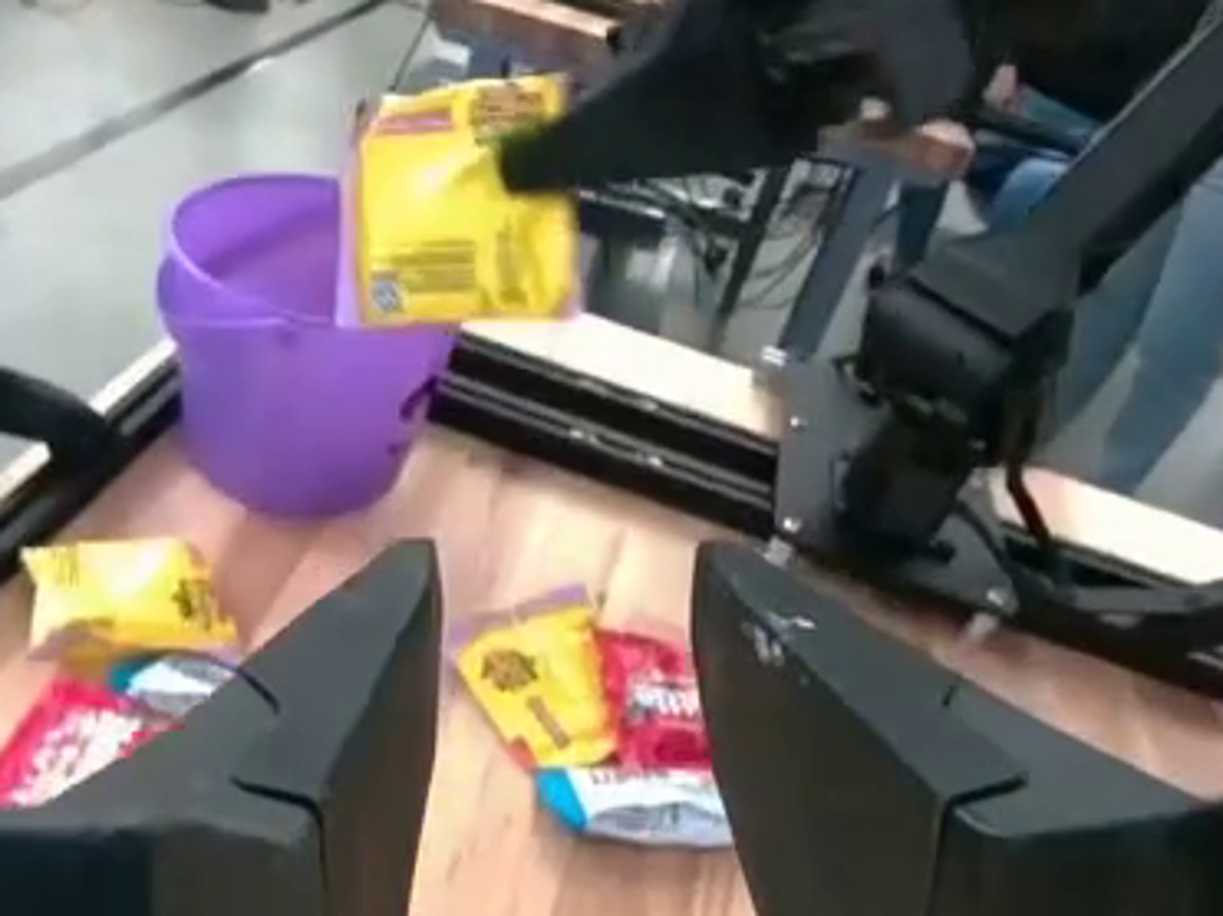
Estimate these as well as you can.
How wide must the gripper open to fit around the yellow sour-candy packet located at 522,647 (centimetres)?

A gripper closing on the yellow sour-candy packet located at 522,647 needs an opening of about 5.4 centimeters.

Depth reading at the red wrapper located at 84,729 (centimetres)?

By my estimate, the red wrapper located at 84,729 is 37.0 centimeters from the camera.

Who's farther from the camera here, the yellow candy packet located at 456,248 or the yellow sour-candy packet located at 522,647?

Of the pair the yellow candy packet located at 456,248 and the yellow sour-candy packet located at 522,647, the one farther out is the yellow sour-candy packet.

